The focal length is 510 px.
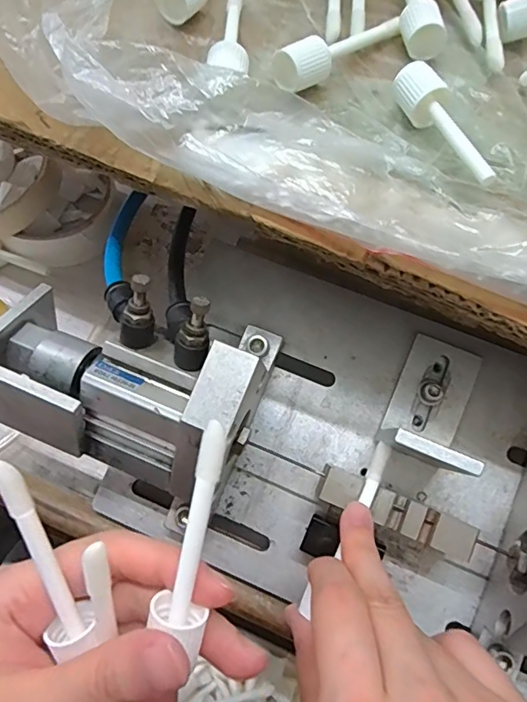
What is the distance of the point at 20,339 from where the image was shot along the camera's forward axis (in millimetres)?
246

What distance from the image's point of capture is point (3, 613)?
166mm

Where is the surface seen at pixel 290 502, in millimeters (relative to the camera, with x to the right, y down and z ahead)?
(14, 78, 262)

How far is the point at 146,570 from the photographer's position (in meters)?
0.170

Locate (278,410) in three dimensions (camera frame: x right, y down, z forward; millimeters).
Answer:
(8, 31, 270)

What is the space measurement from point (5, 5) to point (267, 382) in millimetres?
192

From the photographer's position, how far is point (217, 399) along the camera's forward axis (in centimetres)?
20.5

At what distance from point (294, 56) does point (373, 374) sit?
0.505 feet

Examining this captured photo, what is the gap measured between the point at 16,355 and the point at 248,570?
0.154 meters

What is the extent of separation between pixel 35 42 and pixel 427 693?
258mm

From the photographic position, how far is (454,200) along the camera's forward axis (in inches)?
7.59

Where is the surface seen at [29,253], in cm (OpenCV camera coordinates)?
(-15.5, -6.4, 33.9)

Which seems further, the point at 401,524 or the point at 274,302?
the point at 274,302

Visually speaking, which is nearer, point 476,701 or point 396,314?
point 476,701

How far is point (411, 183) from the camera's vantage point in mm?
193

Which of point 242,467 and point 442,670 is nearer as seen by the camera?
point 442,670

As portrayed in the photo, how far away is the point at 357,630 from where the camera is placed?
163 mm

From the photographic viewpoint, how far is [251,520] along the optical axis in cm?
26.3

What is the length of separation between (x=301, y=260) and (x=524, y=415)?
0.478 ft

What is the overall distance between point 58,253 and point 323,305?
18.3 centimetres

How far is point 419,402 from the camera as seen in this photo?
0.261 metres

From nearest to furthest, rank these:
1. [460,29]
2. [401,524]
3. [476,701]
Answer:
1. [476,701]
2. [401,524]
3. [460,29]

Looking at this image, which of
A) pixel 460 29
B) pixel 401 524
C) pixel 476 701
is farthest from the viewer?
pixel 460 29
